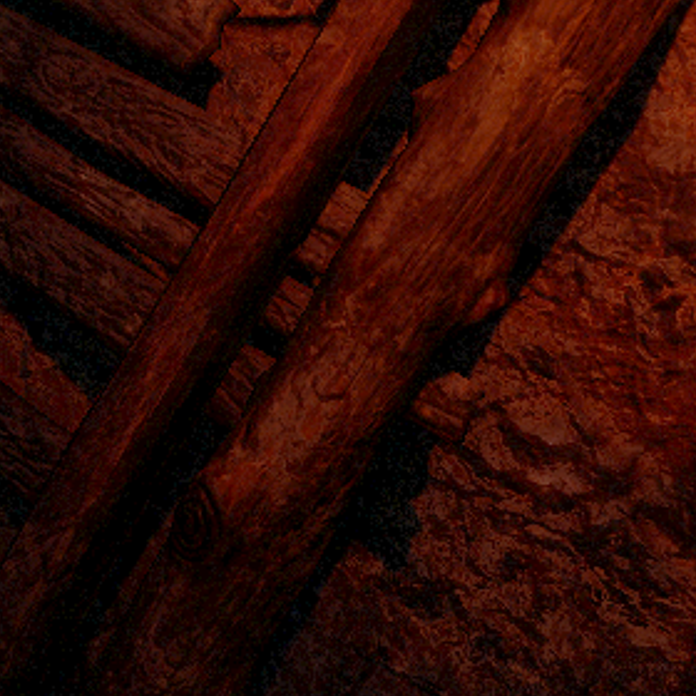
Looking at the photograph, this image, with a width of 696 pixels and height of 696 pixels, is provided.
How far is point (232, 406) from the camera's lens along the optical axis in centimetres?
216

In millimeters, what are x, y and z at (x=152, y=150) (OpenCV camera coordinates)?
(-589, -580, 2357)

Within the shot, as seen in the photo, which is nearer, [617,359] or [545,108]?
[545,108]

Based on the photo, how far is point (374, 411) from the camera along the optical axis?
1854mm

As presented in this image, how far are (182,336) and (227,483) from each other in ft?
1.47

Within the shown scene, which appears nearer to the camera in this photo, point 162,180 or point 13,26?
point 162,180

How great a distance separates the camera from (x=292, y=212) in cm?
205

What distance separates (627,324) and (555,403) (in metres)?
0.31

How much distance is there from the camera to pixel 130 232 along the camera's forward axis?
7.68 ft

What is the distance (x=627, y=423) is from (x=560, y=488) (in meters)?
0.28

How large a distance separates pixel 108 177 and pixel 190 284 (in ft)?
2.03

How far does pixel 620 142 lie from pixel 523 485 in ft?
3.48

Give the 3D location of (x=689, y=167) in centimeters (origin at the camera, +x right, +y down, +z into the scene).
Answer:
(94, -49, 244)

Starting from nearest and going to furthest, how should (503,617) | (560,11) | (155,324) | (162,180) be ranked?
1. (560,11)
2. (155,324)
3. (162,180)
4. (503,617)

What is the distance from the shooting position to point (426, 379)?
2047 millimetres

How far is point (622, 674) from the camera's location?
8.19ft

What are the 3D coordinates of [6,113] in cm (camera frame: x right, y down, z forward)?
(-112, -76, 254)

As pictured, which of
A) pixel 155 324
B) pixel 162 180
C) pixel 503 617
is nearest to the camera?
pixel 155 324

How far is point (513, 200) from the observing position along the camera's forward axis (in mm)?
1848

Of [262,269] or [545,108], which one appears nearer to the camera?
[545,108]

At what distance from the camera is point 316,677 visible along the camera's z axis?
2.57 metres

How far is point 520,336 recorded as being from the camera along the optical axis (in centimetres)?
258

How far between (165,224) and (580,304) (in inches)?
49.7
